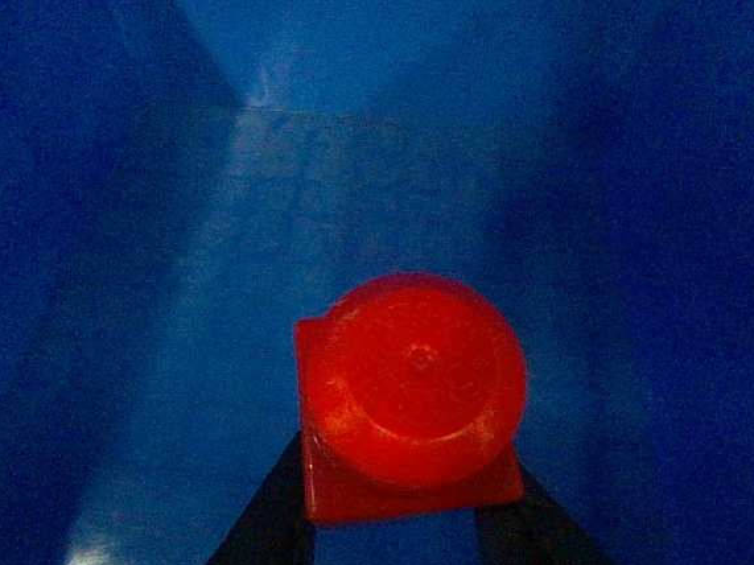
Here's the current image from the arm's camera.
The real width of the red one-stud block at (412,370) is roughly 3.1 centimetres.
From the viewpoint of this photo, the red one-stud block at (412,370) is 7.1 centimetres away.
